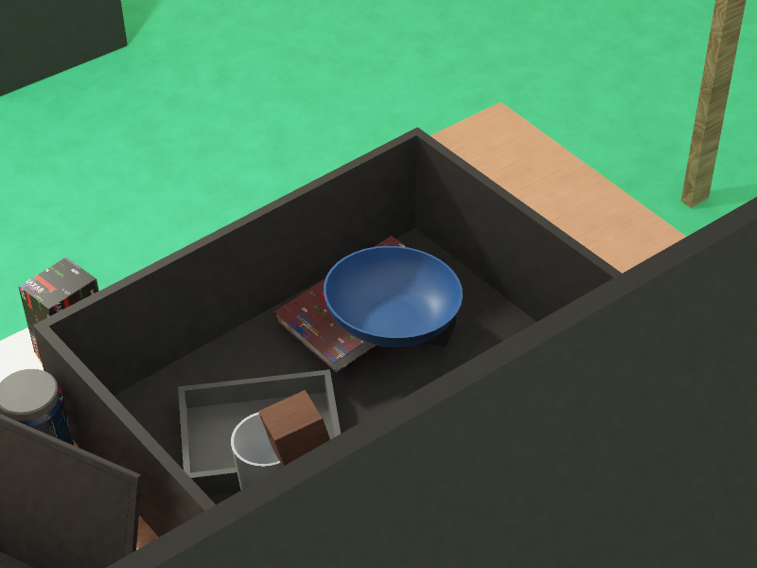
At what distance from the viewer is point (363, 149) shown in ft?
11.072

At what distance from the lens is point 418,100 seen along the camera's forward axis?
3509mm

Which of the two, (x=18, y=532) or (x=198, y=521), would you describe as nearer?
(x=198, y=521)

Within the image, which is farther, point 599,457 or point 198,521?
point 599,457

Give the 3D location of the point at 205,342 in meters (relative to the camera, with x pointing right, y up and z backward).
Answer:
(-0.229, -0.077, -1.946)

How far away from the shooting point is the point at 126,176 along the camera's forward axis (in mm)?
3310

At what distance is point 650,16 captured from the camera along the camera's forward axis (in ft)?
12.348

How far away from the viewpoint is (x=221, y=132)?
11.241 ft

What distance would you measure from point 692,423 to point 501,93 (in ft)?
7.222

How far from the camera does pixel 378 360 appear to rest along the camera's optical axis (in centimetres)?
192.5

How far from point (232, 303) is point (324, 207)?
0.577 ft

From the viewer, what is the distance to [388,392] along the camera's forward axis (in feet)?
6.178

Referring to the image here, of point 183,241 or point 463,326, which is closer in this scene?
point 463,326

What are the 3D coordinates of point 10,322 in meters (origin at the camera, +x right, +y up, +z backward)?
(-0.744, -0.078, -2.973)

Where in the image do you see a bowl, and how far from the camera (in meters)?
(393,295), 1.916 meters

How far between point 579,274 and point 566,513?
1.810 feet

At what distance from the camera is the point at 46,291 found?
185.4 cm

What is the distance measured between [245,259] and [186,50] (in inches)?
73.69
